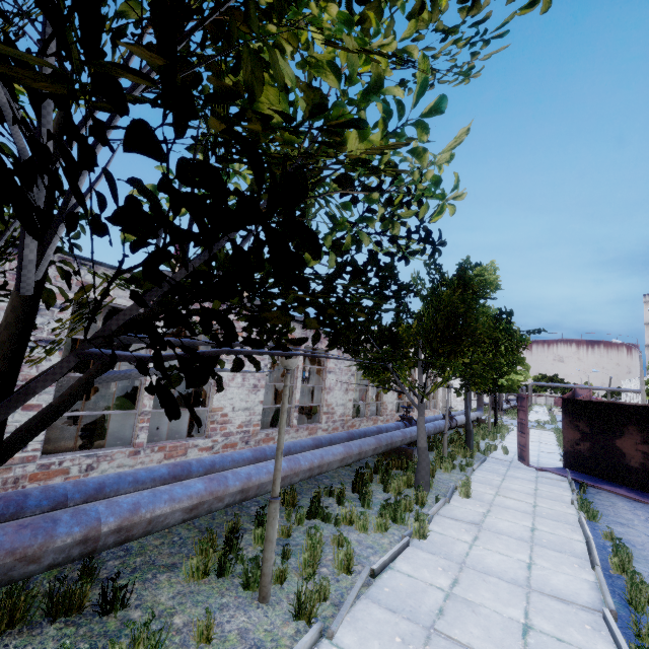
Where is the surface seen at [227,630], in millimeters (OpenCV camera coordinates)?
(-1168, 3688, 3914)

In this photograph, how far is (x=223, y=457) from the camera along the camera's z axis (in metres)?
6.78

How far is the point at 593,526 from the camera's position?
812 centimetres

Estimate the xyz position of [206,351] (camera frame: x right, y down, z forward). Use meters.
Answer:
(-0.69, 0.16, 1.90)

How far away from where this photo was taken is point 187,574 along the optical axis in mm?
4699

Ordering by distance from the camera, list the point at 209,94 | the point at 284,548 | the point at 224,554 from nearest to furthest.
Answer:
the point at 209,94 → the point at 224,554 → the point at 284,548

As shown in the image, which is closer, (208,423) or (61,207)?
(61,207)

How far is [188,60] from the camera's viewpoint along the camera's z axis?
1.89 m

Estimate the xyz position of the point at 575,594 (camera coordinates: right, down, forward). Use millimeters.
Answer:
(4000, 4307, 5172)

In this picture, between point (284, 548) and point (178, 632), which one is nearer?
point (178, 632)

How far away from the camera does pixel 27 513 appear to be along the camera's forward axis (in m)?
4.10

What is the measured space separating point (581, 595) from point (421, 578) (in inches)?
98.7

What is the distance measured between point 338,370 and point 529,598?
1033cm

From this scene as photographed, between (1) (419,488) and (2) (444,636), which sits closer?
(2) (444,636)

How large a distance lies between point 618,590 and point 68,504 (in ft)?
28.7

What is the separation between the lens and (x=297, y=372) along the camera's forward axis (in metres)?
12.4

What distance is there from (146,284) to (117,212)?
540 mm

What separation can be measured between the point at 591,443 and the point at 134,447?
53.5 feet

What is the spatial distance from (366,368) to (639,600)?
753 cm

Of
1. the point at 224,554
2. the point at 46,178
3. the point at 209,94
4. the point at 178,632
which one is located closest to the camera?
the point at 209,94

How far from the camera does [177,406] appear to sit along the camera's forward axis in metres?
1.77

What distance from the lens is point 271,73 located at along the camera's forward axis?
222 centimetres

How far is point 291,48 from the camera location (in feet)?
6.42
